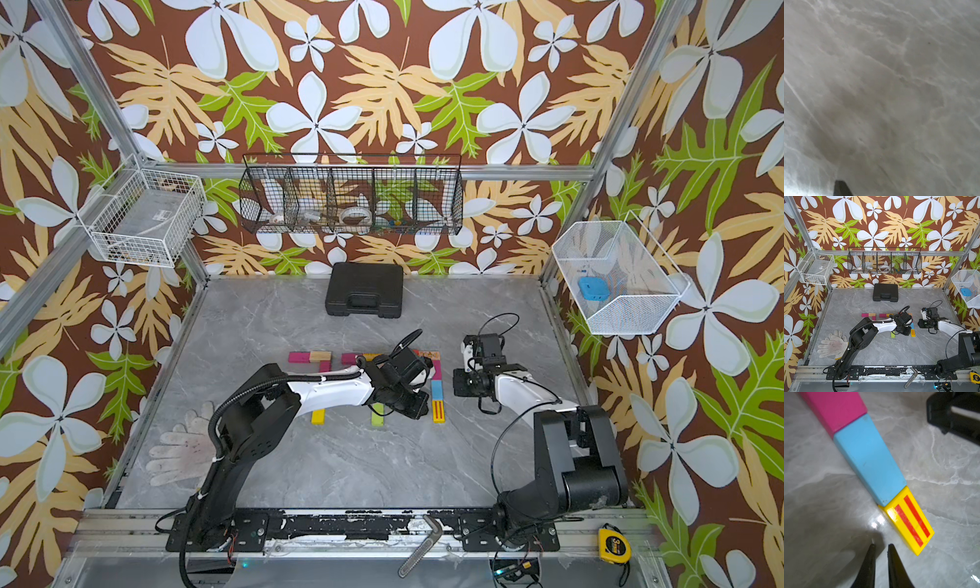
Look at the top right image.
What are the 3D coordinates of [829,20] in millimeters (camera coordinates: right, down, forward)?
(-29, -41, 117)

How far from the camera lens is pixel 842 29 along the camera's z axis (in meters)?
0.12

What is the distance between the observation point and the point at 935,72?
5.17 inches

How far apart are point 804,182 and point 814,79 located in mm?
57

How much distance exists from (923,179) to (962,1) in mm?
90

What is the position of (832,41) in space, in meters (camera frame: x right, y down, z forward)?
(-0.027, -0.030, 0.118)

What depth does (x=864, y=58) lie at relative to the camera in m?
0.12

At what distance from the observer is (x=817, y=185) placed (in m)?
0.12

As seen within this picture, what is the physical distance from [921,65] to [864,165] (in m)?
0.06

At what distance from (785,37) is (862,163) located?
8.0 centimetres

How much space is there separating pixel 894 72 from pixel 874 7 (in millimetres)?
36

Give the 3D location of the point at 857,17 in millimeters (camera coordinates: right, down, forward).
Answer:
(-13, -42, 120)

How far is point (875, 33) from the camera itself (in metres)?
0.12

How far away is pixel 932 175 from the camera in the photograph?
0.447 feet

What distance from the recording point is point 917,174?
0.14 meters

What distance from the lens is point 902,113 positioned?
13.0cm

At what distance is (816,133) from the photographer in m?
0.12

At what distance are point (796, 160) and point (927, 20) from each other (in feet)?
0.34
